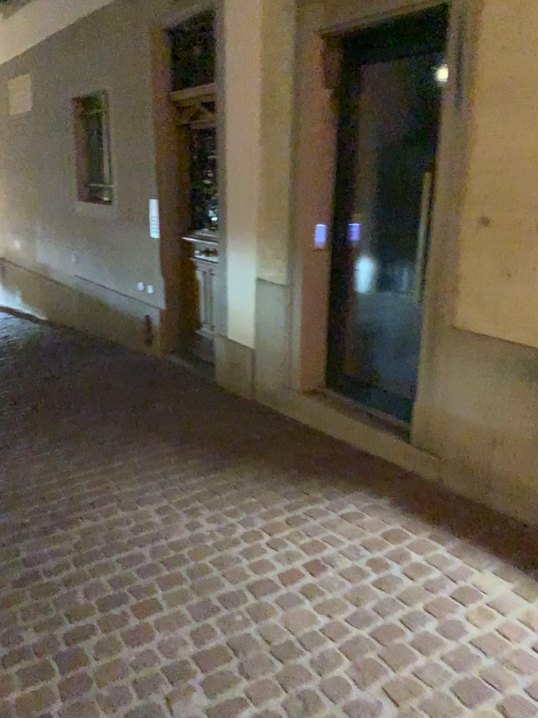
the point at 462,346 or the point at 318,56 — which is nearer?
the point at 462,346

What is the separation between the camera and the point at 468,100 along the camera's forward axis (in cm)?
272

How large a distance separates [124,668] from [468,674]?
971 mm

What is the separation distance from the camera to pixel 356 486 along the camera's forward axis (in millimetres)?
3084

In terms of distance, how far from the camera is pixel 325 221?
3.74 m

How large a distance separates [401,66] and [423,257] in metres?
0.93

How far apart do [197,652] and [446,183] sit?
82.5 inches

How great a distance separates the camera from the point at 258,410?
4.21 m

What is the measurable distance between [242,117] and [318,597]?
301 cm

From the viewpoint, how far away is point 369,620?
2146 millimetres

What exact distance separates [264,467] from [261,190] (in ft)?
5.66

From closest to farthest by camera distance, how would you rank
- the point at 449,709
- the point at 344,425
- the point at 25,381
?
the point at 449,709, the point at 344,425, the point at 25,381

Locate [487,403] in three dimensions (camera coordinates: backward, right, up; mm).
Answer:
(-2819, 907, -184)

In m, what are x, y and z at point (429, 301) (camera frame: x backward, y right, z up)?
(-3.04, 0.73, 0.26)

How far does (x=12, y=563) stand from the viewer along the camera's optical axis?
257 centimetres

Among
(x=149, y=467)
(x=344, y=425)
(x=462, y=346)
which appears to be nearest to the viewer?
(x=462, y=346)

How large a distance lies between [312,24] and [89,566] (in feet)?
9.36

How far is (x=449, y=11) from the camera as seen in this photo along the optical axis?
281 centimetres

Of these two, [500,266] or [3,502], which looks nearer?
[500,266]

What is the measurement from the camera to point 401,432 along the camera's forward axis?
3385mm

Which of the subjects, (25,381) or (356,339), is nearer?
(356,339)

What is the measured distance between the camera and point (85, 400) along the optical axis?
14.6ft

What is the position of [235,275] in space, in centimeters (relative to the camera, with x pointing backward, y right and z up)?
(-452, -22, 56)
